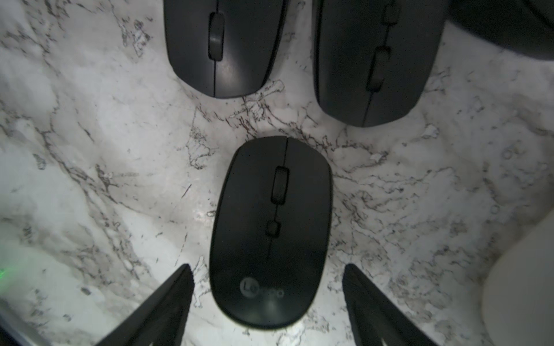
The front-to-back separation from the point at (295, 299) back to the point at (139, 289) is 3.3 centimeters.
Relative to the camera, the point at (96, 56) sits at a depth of 11.5 centimeters.
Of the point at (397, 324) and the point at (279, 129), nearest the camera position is the point at (397, 324).
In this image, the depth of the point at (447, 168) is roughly 11.6 centimeters.
